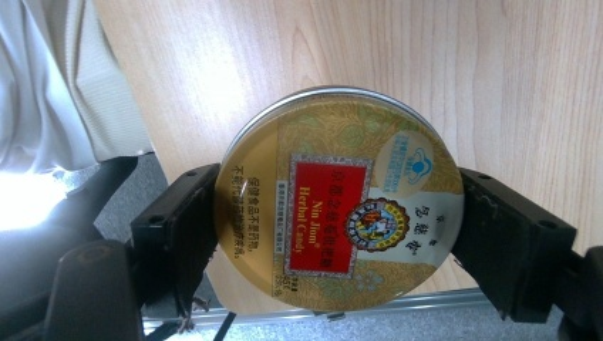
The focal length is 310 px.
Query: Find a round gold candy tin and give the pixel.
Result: (340, 199)
